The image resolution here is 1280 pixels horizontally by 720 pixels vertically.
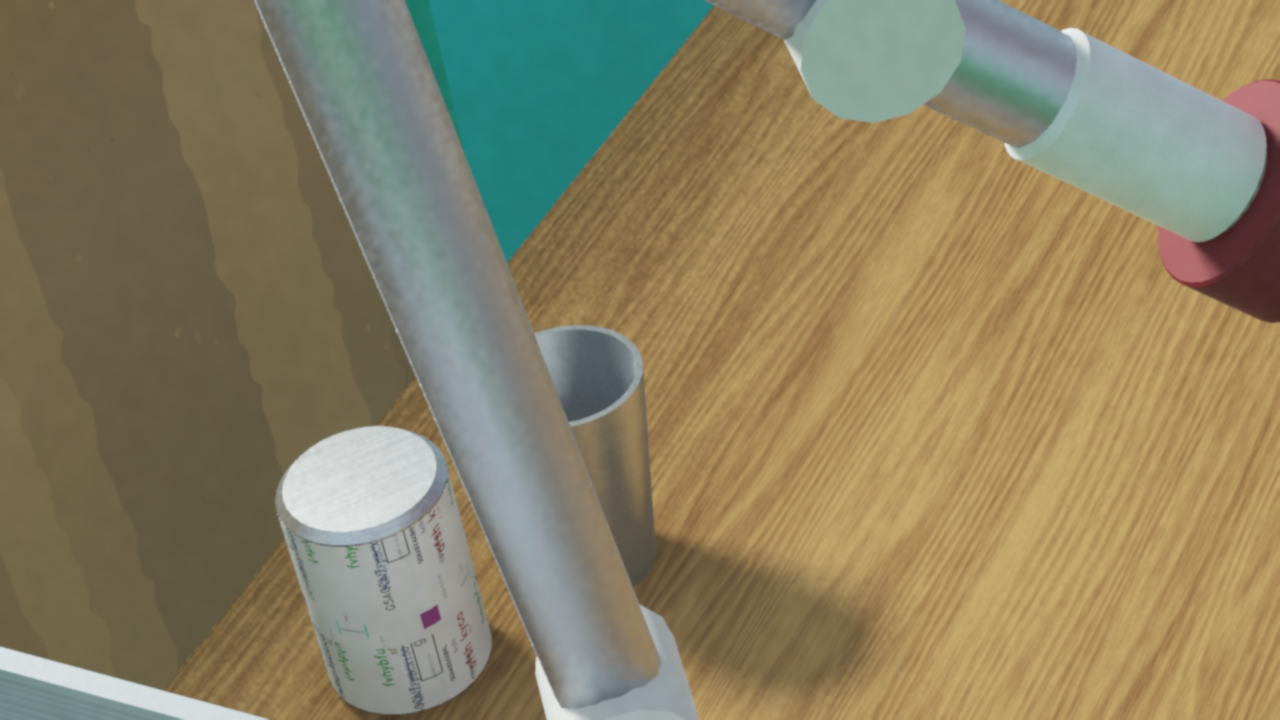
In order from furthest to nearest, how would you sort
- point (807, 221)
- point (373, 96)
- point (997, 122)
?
point (807, 221) → point (997, 122) → point (373, 96)

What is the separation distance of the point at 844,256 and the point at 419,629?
0.35m

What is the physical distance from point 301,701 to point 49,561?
433 millimetres

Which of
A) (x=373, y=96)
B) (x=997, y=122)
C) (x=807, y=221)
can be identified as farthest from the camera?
(x=807, y=221)

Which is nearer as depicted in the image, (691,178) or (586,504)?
(586,504)

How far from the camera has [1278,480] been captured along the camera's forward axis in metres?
1.22

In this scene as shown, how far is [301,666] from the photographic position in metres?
1.22

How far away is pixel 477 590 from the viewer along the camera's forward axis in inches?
46.56

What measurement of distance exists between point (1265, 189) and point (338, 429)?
1049mm

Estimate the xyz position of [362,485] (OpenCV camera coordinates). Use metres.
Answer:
(-0.117, 0.053, 1.137)

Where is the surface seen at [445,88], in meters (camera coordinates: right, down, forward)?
(-0.132, -0.184, 1.835)

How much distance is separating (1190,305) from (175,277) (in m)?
0.64

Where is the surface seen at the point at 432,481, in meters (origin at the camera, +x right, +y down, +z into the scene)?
(-0.087, 0.051, 1.132)

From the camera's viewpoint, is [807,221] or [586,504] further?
[807,221]

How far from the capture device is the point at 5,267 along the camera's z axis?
4.931ft

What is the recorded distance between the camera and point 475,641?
1.18 metres

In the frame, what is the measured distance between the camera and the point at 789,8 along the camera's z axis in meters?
0.82

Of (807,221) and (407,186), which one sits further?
(807,221)

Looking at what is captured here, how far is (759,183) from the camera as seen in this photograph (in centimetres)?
145.4

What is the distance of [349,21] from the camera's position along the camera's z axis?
2.513 ft

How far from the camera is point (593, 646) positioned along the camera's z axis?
92.9cm

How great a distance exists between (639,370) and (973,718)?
8.06 inches

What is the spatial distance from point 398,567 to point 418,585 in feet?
0.05
